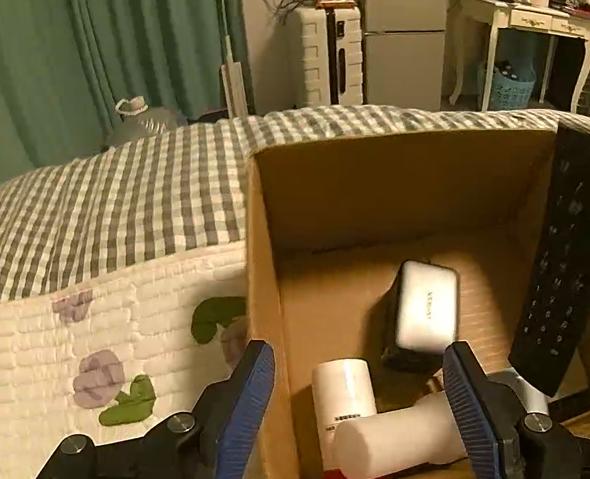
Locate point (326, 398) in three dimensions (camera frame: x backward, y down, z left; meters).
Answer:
(-0.197, 0.087, -0.015)

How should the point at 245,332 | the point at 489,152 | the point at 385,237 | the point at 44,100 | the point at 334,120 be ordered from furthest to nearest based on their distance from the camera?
the point at 44,100 > the point at 334,120 > the point at 385,237 > the point at 245,332 > the point at 489,152

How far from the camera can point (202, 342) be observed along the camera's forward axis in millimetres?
256

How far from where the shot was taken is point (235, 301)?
0.274 metres

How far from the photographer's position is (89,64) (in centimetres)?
171.7

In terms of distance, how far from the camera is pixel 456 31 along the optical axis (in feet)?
5.695

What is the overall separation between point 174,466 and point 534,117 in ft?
1.870

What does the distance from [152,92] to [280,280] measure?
205.1 centimetres

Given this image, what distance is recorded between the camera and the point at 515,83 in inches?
63.64

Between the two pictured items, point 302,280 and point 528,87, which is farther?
point 528,87

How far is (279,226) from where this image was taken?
0.868ft

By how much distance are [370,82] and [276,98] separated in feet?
2.066

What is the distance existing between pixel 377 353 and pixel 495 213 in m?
0.151

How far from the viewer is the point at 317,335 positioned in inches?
10.09

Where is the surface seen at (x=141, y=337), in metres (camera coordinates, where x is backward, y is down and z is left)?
(-0.258, 0.070, 0.114)

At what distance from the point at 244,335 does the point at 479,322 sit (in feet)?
0.551

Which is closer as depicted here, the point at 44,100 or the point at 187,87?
the point at 44,100

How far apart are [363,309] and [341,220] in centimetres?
6.5

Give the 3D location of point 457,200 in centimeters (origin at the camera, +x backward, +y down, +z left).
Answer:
(-26.3, -3.0, -11.9)

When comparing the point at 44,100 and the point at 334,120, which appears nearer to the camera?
the point at 334,120

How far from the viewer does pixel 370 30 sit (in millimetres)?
1490

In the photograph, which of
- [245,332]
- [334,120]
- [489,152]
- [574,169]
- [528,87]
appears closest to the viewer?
[574,169]

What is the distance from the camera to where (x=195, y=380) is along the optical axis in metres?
0.240
